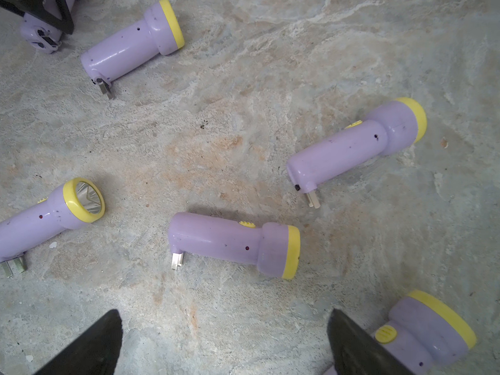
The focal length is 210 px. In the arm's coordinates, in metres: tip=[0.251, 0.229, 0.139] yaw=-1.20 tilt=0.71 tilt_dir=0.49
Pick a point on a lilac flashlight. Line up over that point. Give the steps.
Lilac flashlight: pixel (232, 243)
Going straight down, the gripper lands at: (234, 282)
Error right in the image ≈ 0.000 m
Error up in the image ≈ 0.035 m
Image right, in the arm's axes = (cos(yaw), sin(yaw)) = (cos(-1.20), sin(-1.20)) = (0.362, -0.932)
Image up, in the arm's axes = (-sin(yaw), cos(yaw)) = (0.932, 0.362)
Move = error right · image right + error up · image up = 0.000 · (0.362, -0.932) + 0.035 · (0.932, 0.362) = (0.033, 0.013) m
Target = tip + move = (0.251, 0.229) + (0.033, 0.013) = (0.284, 0.242) m
Length of the move = √(0.033² + 0.013²) = 0.035 m
Lined up before moving (within 0.02 m)? 0.035 ≥ 0.02, so no
